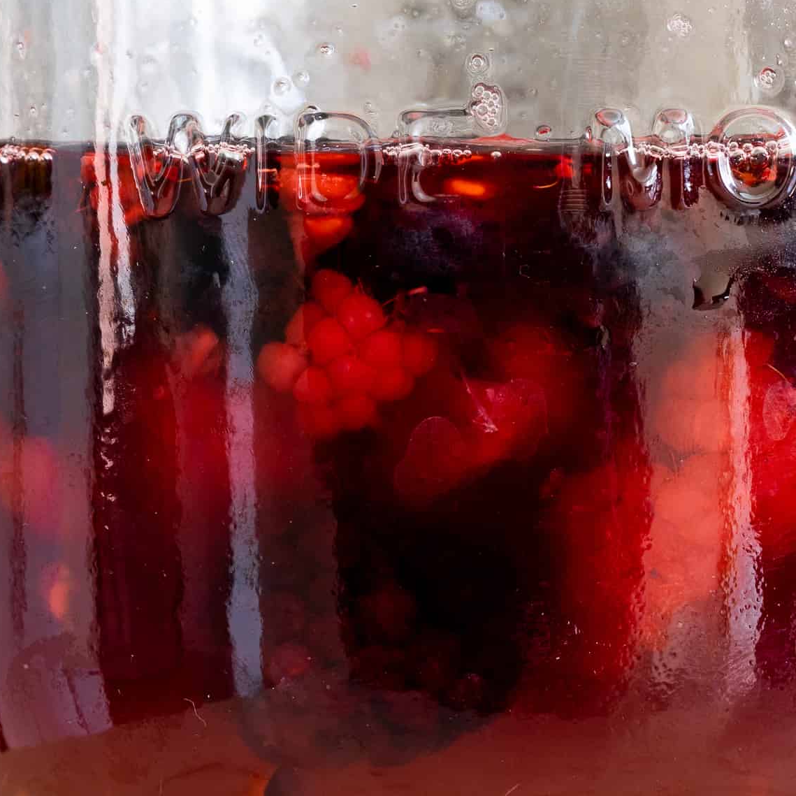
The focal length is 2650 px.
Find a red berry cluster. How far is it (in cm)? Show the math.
Pixel: (344, 358)
Endpoints: (261, 376), (432, 337)
Size in the image = √((432 − 261)² + (376 − 337)²) = 175 px
Actual size ≈ 1.5 cm
Distance from the camera = focal length × actual size ÷ size in the image = 2650 × 1.5 ÷ 175 = 22.7 cm
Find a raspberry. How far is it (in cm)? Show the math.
Pixel: (789, 451)
Endpoints: (766, 336), (792, 553)
Size in the image = √((792 − 766)² + (553 − 336)²) = 219 px
Actual size ≈ 1.8 cm
Distance from the camera = focal length × actual size ÷ size in the image = 2650 × 1.8 ÷ 219 = 21.8 cm
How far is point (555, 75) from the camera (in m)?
0.23
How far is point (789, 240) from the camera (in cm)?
22.4
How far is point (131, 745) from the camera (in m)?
0.23
